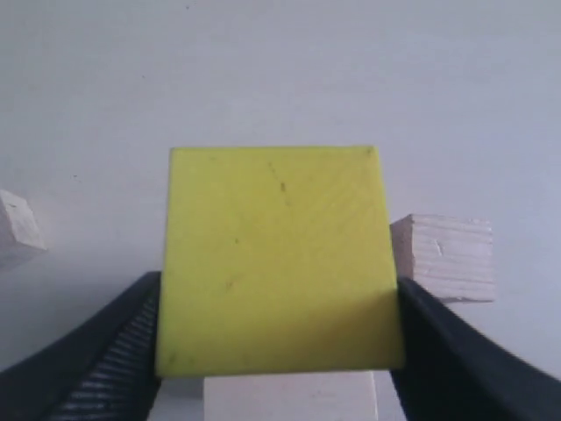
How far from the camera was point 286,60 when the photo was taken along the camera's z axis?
1.107 ft

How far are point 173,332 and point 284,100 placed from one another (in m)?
0.256

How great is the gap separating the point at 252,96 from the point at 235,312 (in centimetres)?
25.2

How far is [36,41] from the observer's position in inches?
12.76

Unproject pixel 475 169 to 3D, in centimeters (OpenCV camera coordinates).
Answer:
(14.7, -1.6, 32.6)

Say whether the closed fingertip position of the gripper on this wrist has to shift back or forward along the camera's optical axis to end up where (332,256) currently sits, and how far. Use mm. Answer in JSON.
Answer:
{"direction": "back", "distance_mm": 19}

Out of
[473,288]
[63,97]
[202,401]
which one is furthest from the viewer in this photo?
[63,97]

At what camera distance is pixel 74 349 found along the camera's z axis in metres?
0.077

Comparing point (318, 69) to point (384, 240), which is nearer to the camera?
point (384, 240)

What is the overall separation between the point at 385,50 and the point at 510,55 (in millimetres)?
104

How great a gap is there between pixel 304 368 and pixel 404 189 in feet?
0.856

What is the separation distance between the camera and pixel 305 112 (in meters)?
0.327

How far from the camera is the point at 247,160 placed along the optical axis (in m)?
0.108

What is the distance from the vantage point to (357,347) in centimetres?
9.4

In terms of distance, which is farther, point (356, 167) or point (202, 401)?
point (356, 167)

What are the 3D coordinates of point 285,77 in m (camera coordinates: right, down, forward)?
(0.005, -0.087, 0.333)

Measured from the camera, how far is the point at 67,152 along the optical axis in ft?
0.995

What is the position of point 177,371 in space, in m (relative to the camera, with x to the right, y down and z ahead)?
(-0.021, 0.038, 0.091)

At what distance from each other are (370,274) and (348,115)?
0.800 ft

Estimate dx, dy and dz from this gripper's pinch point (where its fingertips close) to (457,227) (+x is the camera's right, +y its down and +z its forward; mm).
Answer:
(106, -10, 142)

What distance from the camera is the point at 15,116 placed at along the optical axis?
30.7 centimetres

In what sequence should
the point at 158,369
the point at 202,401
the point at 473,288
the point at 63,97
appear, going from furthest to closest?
1. the point at 63,97
2. the point at 473,288
3. the point at 158,369
4. the point at 202,401

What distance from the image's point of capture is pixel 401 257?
0.268 meters

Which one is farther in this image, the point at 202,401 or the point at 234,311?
the point at 234,311

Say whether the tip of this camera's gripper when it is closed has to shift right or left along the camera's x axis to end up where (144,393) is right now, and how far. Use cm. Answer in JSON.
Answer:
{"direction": "left", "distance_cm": 3.1}

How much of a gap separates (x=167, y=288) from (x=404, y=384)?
58mm

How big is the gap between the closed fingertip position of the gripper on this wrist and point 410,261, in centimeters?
15.7
